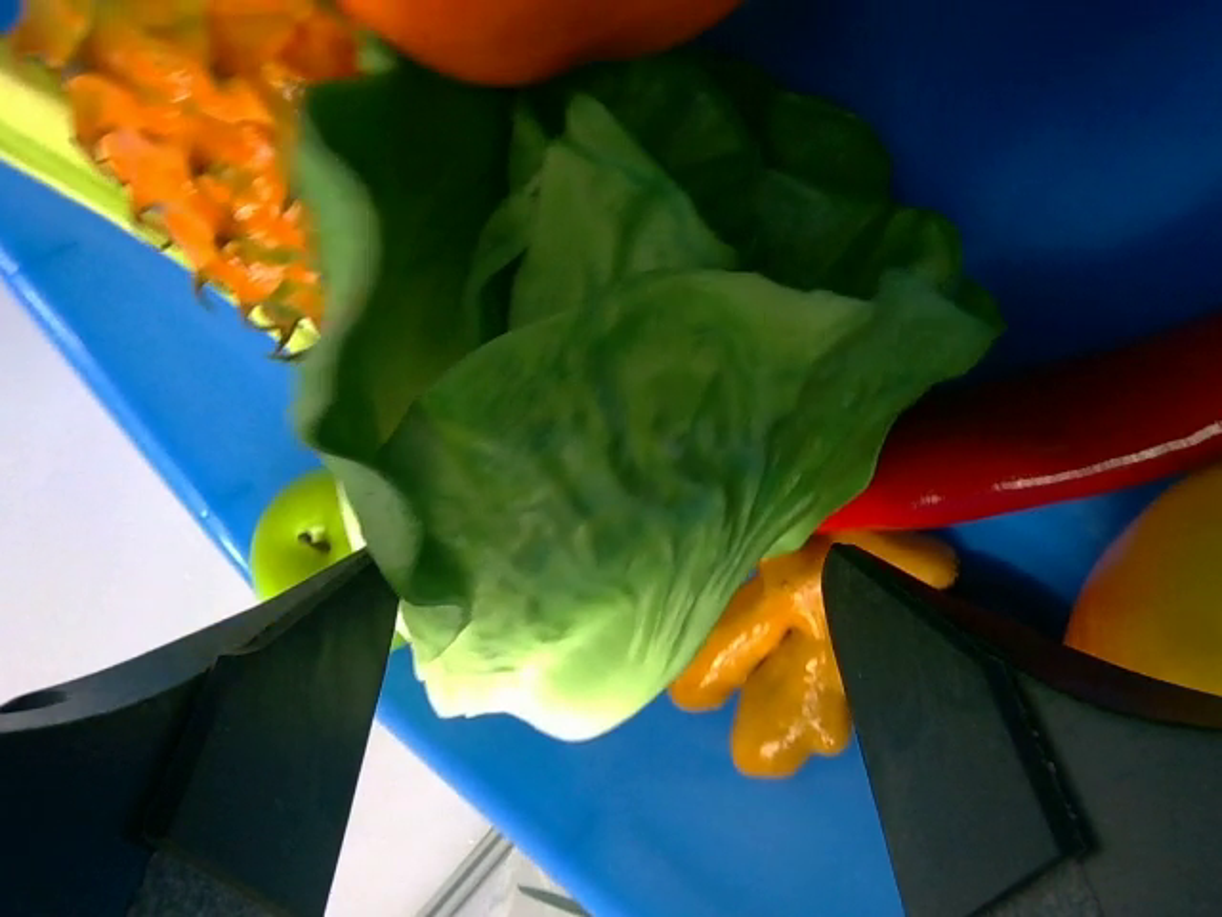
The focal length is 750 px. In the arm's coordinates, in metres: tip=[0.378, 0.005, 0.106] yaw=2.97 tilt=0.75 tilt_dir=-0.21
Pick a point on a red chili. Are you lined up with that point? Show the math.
Red chili: at (1131, 415)
Spot straight below the gripper: (609, 563)
Gap right in the picture: about 0.062 m
Gap up in the picture: about 0.032 m
Picture right, in the arm's axes = (cos(yaw), sin(yaw)) = (cos(2.97), sin(2.97)) = (-0.985, 0.171)
Picture up, in the arm's axes = (-sin(yaw), cos(yaw)) = (-0.171, -0.985)
Move = gap right * picture right + gap up * picture up = 0.062 * (-0.985, 0.171) + 0.032 * (-0.171, -0.985) = (-0.067, -0.021) m
New position = tip + move = (0.378, 0.005) + (-0.067, -0.021) = (0.311, -0.016) m
Length of the move = sqrt((-0.067)^2 + (-0.021)^2) = 0.070 m
Lined up (within 0.02 m)? 0.070 >= 0.02, so no
